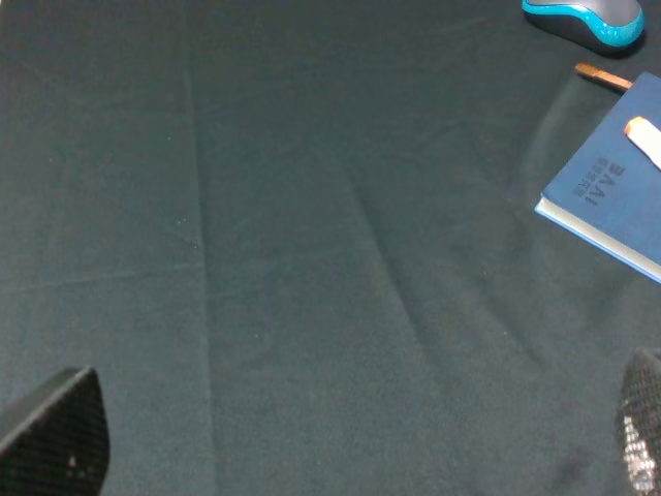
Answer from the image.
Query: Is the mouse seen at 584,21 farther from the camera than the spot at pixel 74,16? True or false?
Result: False
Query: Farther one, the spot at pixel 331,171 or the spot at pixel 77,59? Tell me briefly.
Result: The spot at pixel 77,59, by depth.
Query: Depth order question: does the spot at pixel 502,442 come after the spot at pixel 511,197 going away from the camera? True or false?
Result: False
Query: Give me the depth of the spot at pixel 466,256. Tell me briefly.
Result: Close to 16.5 inches.
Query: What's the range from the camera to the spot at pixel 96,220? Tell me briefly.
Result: Depth: 17.6 inches.
